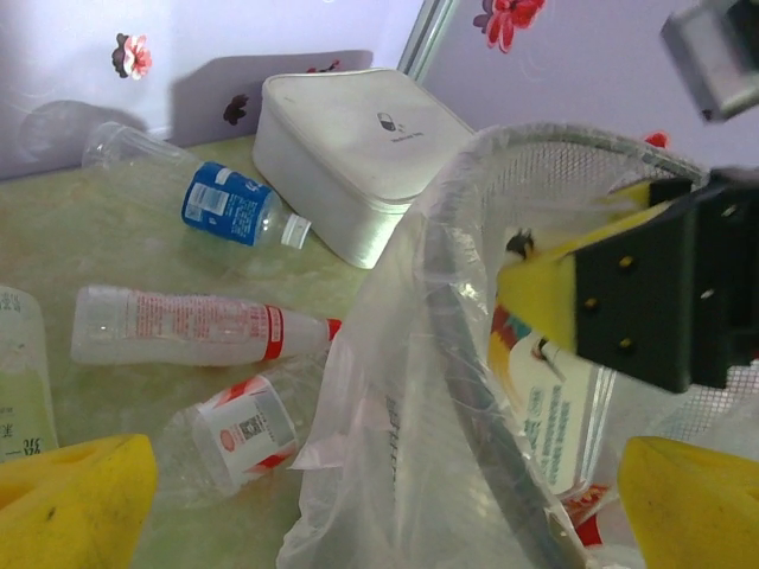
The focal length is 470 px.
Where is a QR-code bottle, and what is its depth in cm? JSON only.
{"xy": [230, 439], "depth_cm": 28.8}
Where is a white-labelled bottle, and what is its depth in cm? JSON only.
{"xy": [122, 325], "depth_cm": 31.2}
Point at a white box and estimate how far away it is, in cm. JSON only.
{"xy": [349, 145], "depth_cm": 48.5}
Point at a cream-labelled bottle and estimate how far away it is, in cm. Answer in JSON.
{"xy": [27, 426], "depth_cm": 25.7}
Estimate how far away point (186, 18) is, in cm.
45.1
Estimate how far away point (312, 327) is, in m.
0.397
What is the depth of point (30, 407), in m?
0.264
